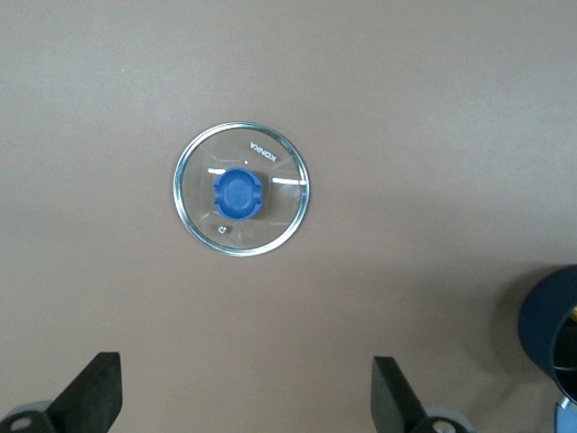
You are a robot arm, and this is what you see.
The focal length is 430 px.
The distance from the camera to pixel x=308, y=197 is 22 inches.
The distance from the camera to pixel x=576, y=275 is 21 inches.
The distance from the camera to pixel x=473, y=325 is 23 inches.
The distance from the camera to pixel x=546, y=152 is 22 inches.
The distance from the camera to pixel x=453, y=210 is 22 inches.
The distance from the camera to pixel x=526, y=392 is 24 inches.
